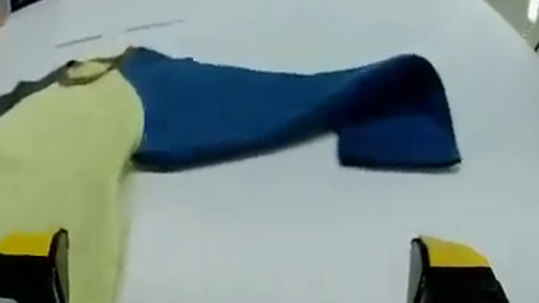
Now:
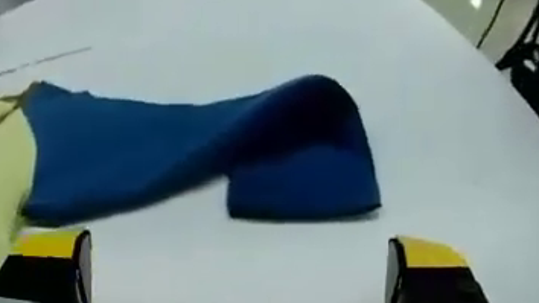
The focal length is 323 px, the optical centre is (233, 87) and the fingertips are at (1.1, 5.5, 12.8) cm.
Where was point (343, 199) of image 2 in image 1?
[431, 155]
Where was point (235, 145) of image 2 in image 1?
[343, 108]
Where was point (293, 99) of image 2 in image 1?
[392, 73]
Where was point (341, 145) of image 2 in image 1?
[429, 113]
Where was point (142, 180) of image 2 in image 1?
[257, 133]
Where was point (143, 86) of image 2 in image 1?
[242, 55]
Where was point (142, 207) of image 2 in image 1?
[259, 155]
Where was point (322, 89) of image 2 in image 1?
[416, 66]
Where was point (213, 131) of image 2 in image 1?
[322, 96]
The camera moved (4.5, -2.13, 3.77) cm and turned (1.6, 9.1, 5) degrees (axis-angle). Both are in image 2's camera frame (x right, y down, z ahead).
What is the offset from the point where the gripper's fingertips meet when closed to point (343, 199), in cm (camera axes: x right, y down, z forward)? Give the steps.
Same point in image 1: (431, 155)
Lens distortion: large, but it mostly cancels out here
With the camera's turn undone = (431, 155) rotated by (-1.6, -9.1, -5) degrees = (372, 145)
Parallax in y = 145 − 199 = -54 px
Pixels from centre = 145 − 87 = 58 px
Depth = (focal length × move down − pixels from centre × move ahead) ÷ parallax = (323 × (-2.13) − 58 × 3.77) ÷ (-54) = (-687.99 − 218.66) ÷ (-54) = -906.65 ÷ (-54) = 16.8 cm
Right of the camera ≈ 6.2 cm
Down from the camera ≈ 6.3 cm
Offset = (right, down, depth) − fingertips = (6.2, 6.3, 16.8) − (1.1, 5.5, 12.8) = (5.1, 0.8, 4.0) cm
Between the fingers? no
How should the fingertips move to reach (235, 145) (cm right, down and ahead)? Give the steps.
Same point in image 1: (343, 108)
Lens distortion: too large to triangulate
Depth by eye ≈ 20.1 cm
Right of the camera = (x − centre x) × depth ÷ focal length = (235 − 233) × 20.1 ÷ 323 = 0.1 cm
Down from the camera = (y − centre y) × depth ÷ focal length = (145 − 87) × 20.1 ÷ 323 = 3.6 cm
Offset = (right, down, depth) − fingertips = (0.1, 3.6, 20.1) − (1.1, 5.5, 12.8) = (-1.0, -1.9, 7.3) cm
Between the fingers? no
